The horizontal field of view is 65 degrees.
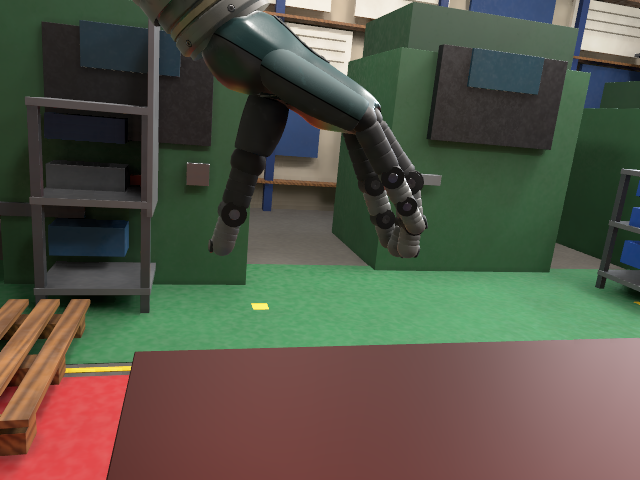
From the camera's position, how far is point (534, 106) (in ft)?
13.322

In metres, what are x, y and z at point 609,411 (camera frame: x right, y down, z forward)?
(0.366, 0.217, 0.639)

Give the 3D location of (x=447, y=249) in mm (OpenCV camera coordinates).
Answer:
(1083, 81, 4286)

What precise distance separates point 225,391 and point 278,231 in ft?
15.301

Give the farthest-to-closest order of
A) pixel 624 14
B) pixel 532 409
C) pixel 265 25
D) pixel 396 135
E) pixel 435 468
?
pixel 624 14
pixel 396 135
pixel 532 409
pixel 435 468
pixel 265 25

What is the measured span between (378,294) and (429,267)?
876mm

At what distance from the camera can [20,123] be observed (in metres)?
2.950

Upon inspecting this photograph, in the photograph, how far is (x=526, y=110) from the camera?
4052mm

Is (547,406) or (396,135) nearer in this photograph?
(547,406)

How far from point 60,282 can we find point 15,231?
0.555 meters

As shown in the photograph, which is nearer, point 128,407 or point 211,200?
point 128,407

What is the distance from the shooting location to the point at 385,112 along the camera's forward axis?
4.033 meters

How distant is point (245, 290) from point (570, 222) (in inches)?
162.77

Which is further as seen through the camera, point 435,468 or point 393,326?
point 393,326

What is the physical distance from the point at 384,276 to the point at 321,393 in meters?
3.449

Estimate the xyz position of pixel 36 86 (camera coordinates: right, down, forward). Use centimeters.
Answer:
(-164.1, -88.9, 292.2)

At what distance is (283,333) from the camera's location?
281.5cm

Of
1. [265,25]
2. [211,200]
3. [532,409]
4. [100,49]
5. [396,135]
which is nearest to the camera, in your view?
[265,25]

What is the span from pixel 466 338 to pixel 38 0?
310.5 cm

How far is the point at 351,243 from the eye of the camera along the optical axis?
477.0 centimetres

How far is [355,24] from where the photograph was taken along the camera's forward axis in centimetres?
591.5

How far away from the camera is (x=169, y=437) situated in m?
0.511

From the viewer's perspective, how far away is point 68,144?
3039 millimetres
